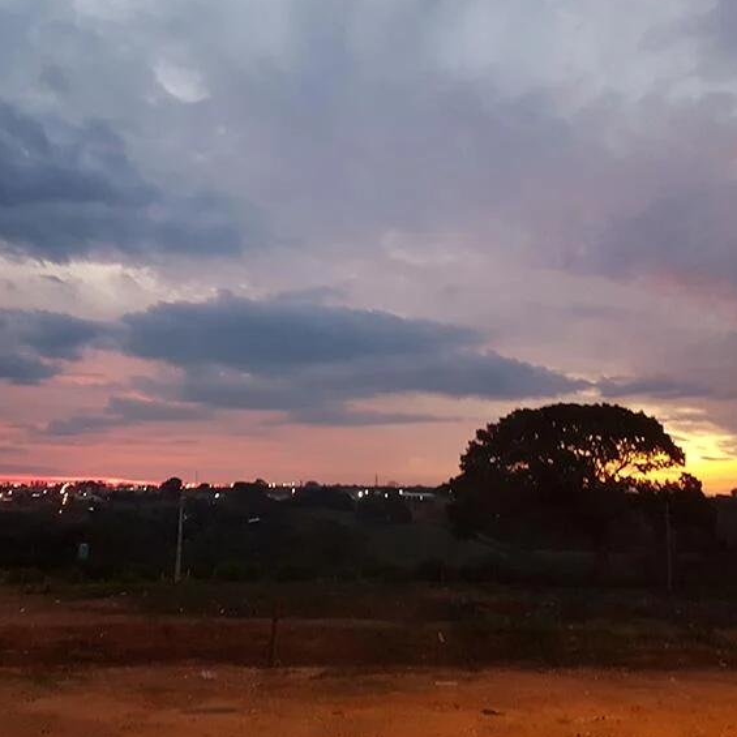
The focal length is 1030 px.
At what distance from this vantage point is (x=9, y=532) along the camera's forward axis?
55.1m

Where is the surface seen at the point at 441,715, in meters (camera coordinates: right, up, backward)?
(0.85, -4.04, -12.05)

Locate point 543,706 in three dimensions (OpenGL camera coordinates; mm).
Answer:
(2151, -4161, -12751)

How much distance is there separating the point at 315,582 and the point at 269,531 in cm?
2751

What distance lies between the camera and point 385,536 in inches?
2225

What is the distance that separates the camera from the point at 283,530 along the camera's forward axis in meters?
61.3

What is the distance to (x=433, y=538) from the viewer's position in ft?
180

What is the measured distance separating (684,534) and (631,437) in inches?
179

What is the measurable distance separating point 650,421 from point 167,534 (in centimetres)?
3261

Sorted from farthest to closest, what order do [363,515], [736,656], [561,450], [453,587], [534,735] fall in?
[363,515]
[561,450]
[453,587]
[736,656]
[534,735]

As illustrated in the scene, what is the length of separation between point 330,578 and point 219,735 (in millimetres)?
26888

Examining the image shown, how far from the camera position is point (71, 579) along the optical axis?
3565cm

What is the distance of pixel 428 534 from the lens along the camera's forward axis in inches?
2220

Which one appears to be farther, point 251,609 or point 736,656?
point 251,609

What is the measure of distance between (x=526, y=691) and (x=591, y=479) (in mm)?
26276

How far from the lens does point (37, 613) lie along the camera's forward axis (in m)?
24.1

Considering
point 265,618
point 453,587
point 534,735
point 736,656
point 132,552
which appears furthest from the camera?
point 132,552

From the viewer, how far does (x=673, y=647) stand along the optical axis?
772 inches

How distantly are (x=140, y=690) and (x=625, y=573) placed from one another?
1164 inches

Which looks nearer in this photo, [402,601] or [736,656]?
[736,656]

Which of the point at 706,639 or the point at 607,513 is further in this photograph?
the point at 607,513

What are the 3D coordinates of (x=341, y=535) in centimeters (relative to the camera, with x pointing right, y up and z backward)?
(-147, -898, -5547)

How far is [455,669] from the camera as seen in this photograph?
16.5 meters
